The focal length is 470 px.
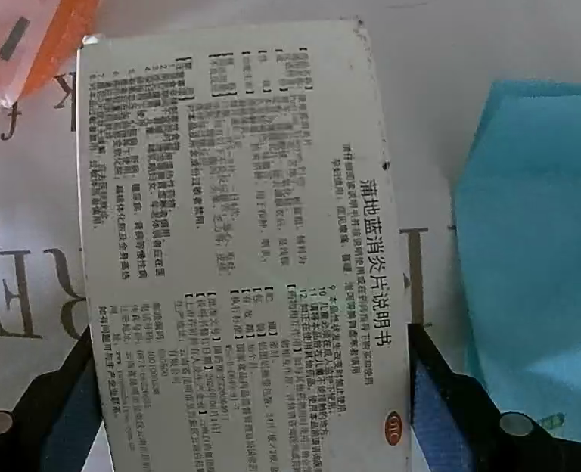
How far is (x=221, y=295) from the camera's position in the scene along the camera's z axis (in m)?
0.10

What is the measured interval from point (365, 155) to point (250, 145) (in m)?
0.03

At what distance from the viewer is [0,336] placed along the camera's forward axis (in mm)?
133

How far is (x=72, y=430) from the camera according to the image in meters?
0.08

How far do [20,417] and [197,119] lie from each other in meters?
0.07

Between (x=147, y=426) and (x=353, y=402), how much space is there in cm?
4.7

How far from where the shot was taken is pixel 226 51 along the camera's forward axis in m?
0.10

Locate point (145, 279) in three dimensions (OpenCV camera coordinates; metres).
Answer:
(-0.031, 0.010, 0.097)

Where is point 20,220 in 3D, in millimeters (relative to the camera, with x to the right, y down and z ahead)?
(-87, -4, 134)

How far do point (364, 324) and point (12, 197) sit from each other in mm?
116

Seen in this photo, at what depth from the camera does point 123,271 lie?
0.10 m

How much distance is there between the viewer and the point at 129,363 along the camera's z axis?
96 mm

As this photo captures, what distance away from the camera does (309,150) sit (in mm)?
103

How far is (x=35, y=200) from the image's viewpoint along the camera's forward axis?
13.5 cm

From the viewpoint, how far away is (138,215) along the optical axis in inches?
3.84

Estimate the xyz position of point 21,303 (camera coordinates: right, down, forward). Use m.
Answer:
(-0.087, 0.023, 0.134)

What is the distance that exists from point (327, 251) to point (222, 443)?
0.05m
